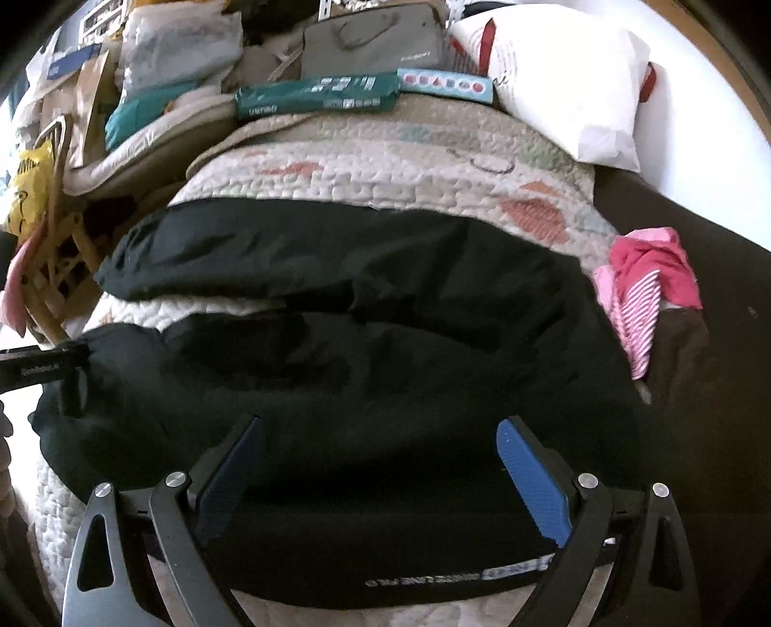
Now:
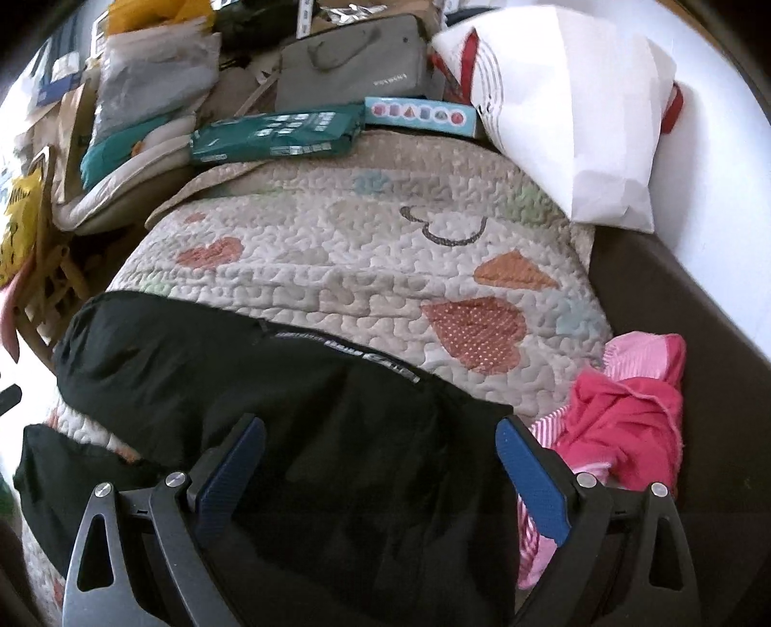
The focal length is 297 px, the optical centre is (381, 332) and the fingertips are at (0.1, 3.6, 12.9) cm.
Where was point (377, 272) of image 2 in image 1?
[456, 177]
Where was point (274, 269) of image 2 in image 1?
[371, 173]
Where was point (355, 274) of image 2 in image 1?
[442, 177]
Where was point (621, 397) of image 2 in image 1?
[647, 251]
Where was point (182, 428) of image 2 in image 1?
[316, 273]
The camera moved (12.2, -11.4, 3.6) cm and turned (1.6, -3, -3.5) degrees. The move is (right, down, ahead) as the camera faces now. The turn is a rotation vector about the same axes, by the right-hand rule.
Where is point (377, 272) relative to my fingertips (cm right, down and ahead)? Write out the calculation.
Match in image 1: (456, 177)
Lens distortion: too large to triangulate
Depth ≈ 27.6 cm
Right of the camera = (x - centre x) × depth / focal length = (377 - 381) × 27.6 / 297 = -0.4 cm
Down from the camera = (y - centre y) × depth / focal length = (272 - 332) × 27.6 / 297 = -5.6 cm
Offset = (right, down, depth) - fingertips = (-0.4, -5.6, 27.6) - (0.1, 3.6, 12.9) = (-0.5, -9.2, 14.7) cm
Between the fingers? no
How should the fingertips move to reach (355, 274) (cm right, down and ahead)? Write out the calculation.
Match in image 1: (442, 177)
Lens distortion: too large to triangulate
Depth ≈ 27.2 cm
Right of the camera = (x - centre x) × depth / focal length = (355 - 381) × 27.2 / 297 = -2.4 cm
Down from the camera = (y - centre y) × depth / focal length = (274 - 332) × 27.2 / 297 = -5.3 cm
Offset = (right, down, depth) - fingertips = (-2.4, -5.3, 27.2) - (0.1, 3.6, 12.9) = (-2.5, -8.9, 14.3) cm
Between the fingers? no
